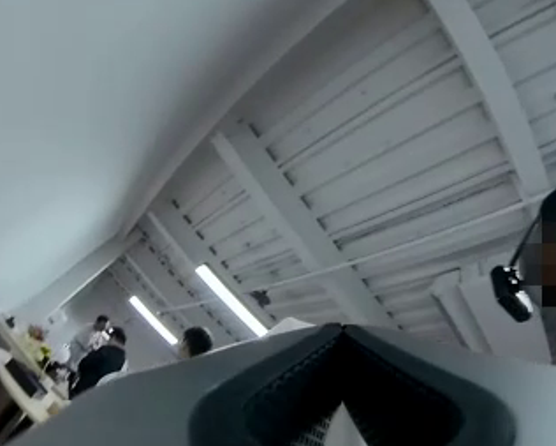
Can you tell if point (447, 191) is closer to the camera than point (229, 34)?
no
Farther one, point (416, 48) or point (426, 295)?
point (426, 295)
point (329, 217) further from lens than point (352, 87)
yes
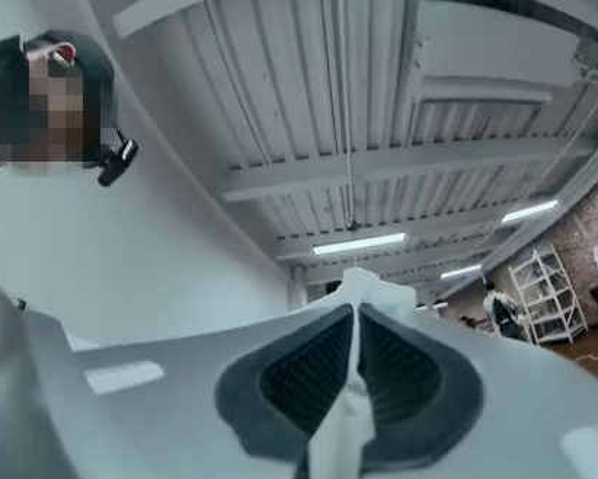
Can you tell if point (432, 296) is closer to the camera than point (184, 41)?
no
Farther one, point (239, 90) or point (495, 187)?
point (495, 187)
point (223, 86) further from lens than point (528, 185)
no
